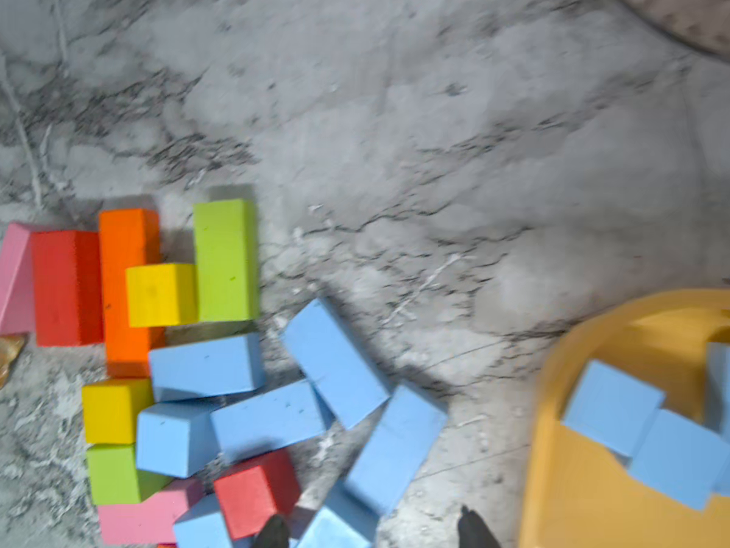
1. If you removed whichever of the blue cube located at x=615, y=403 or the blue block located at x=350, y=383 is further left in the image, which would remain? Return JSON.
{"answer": "the blue cube"}
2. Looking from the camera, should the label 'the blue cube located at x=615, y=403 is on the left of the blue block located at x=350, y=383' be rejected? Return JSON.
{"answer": "yes"}
